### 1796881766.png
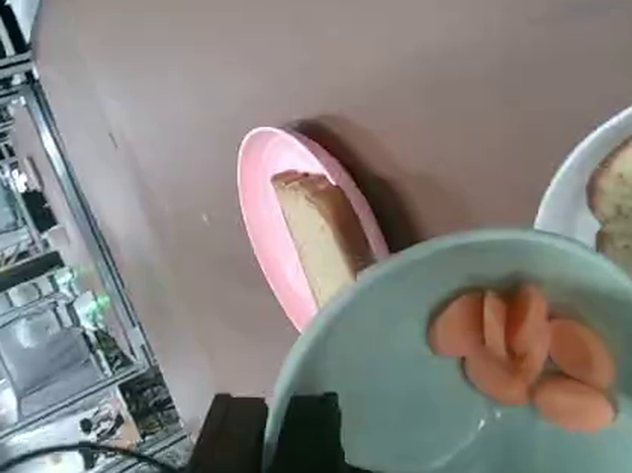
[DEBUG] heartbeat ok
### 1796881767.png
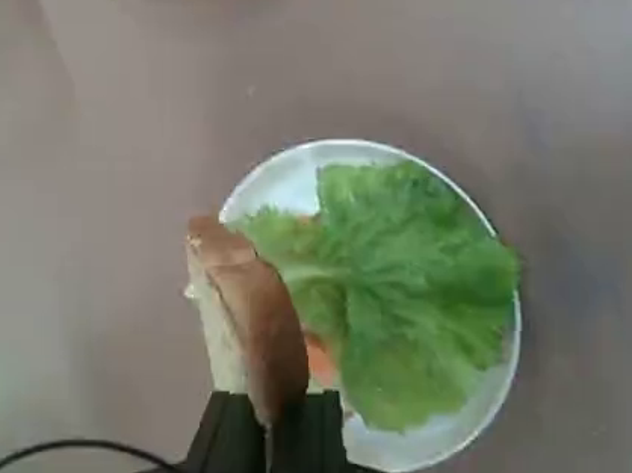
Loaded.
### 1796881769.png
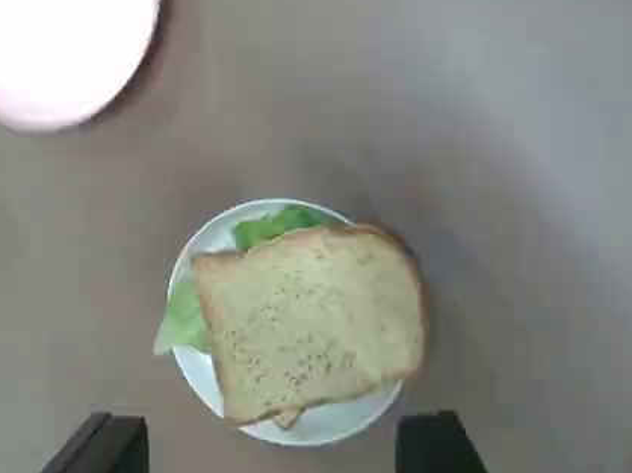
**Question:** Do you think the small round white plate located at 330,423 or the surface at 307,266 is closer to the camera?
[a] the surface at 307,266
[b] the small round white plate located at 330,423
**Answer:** [a]

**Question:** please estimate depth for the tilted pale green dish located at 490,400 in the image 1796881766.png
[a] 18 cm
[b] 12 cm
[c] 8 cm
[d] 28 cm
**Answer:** [a]

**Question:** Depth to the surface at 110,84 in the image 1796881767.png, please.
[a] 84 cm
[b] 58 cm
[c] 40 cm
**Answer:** [c]

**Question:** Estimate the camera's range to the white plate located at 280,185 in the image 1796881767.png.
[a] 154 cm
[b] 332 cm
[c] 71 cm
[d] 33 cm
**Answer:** [d]

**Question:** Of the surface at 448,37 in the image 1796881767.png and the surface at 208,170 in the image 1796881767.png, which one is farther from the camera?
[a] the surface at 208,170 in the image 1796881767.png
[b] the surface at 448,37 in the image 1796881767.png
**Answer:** [a]

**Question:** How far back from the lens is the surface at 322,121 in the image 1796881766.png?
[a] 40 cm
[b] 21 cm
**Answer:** [a]

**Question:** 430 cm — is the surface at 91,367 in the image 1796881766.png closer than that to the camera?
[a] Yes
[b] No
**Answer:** [b]

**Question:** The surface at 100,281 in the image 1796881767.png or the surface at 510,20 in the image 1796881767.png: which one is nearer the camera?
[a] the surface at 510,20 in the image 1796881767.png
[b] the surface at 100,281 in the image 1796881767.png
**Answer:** [a]

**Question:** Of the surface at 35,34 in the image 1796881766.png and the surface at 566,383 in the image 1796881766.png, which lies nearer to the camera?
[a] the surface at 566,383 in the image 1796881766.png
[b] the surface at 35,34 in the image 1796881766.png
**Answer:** [a]

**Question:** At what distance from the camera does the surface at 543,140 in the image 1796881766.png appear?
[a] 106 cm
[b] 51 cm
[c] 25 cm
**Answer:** [c]

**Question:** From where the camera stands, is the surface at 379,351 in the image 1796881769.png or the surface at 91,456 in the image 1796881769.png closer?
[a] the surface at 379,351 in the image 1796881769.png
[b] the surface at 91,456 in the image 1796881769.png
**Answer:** [b]

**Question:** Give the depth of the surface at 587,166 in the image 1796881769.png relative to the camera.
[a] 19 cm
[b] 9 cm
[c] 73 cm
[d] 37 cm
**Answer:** [d]

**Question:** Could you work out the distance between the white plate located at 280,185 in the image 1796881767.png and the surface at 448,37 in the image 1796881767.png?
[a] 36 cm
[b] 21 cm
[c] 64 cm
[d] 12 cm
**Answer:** [d]

